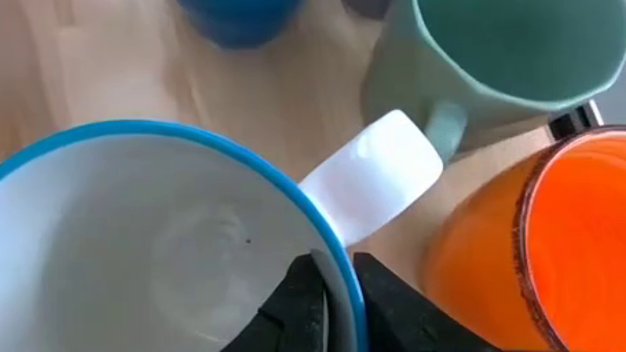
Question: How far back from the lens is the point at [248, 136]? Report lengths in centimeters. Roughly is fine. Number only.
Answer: 24

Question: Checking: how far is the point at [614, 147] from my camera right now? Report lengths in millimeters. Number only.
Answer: 153

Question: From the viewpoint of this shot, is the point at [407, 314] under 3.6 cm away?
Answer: nope

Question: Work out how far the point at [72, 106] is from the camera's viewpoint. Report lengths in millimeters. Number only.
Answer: 271

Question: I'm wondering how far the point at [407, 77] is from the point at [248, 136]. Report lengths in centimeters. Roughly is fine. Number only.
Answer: 9

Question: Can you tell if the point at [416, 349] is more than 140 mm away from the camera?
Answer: nope

